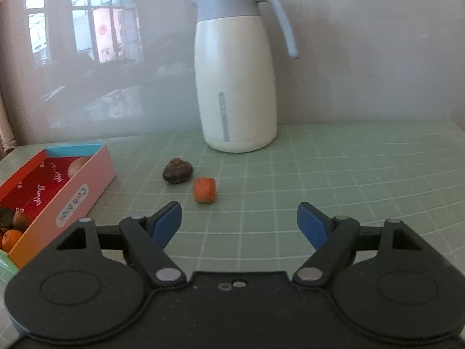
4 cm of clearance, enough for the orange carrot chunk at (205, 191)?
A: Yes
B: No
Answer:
A
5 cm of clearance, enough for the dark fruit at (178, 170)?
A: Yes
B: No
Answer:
A
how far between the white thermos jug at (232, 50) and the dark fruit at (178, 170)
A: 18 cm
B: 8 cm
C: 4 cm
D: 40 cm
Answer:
A
